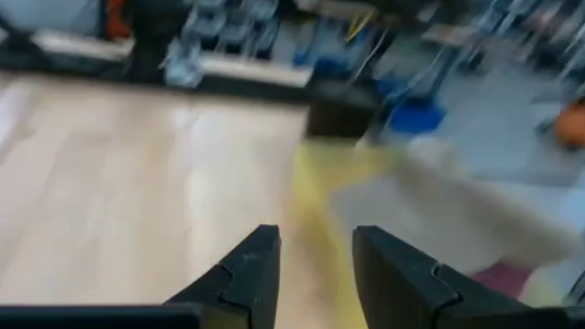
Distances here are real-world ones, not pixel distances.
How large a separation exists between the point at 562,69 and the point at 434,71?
2.468 metres

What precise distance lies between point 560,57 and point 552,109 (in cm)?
79.3

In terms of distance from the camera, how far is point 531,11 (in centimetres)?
450.3

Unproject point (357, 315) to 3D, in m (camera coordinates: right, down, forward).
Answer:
(0.050, 0.118, 0.276)

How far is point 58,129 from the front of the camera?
0.424 m

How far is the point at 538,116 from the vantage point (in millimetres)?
4047

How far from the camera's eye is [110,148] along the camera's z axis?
16.63 inches

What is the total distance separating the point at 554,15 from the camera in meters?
4.401

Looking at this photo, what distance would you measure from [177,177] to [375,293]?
35.9cm

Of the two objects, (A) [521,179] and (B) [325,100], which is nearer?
(B) [325,100]

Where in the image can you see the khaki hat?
(466, 206)

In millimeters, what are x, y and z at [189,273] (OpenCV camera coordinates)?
(-91, 97, 309)

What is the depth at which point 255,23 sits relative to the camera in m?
2.243

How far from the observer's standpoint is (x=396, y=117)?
2865 mm

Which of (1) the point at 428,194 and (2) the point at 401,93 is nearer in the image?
(1) the point at 428,194

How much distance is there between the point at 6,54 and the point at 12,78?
4.3cm

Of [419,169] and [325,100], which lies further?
[325,100]

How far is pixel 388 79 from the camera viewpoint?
3.428 metres
